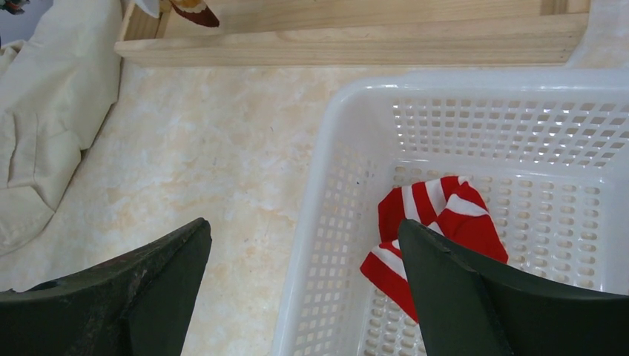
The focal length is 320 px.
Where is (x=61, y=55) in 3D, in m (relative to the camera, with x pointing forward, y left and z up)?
(0.561, 0.448, 0.220)

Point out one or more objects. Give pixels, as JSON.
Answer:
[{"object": "red-white striped sock", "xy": [438, 223]}]

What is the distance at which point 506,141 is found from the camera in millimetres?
259

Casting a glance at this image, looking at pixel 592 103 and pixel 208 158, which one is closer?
pixel 592 103

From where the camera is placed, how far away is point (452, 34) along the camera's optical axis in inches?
11.47

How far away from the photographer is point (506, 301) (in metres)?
0.069

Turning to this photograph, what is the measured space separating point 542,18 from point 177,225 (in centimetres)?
45.1

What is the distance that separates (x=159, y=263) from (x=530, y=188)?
305mm

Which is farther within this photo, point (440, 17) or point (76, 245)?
point (76, 245)

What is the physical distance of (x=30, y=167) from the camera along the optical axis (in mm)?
499

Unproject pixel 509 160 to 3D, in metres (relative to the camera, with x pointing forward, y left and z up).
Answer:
(0.280, -0.171, 0.017)

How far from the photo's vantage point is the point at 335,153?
25.9 cm

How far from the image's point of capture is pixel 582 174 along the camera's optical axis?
268 millimetres

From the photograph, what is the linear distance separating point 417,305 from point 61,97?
66.3 cm

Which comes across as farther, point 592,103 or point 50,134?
point 50,134

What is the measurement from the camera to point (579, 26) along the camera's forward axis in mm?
253

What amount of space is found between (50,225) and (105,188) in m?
0.134

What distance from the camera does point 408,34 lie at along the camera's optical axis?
0.307 metres
